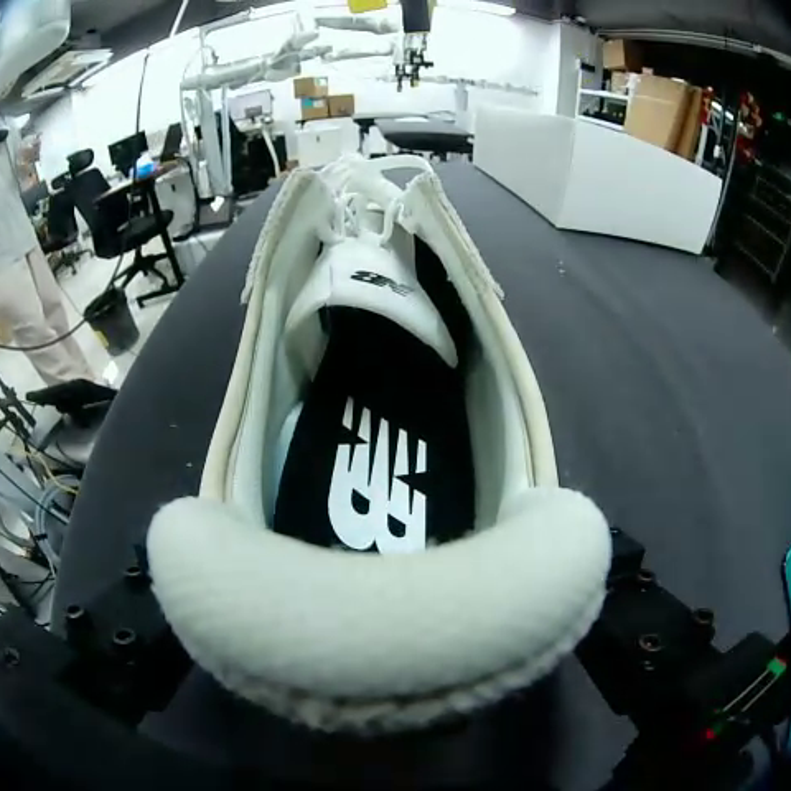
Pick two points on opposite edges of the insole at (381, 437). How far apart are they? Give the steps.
True size ~ 5.9 cm
Opposite edges: (300, 416), (471, 461)
Size in the image = sqrt((471 - 300)**2 + (461 - 416)**2) = 177 px
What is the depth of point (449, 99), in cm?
287.8
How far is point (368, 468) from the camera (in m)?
0.106
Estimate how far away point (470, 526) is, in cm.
9.4
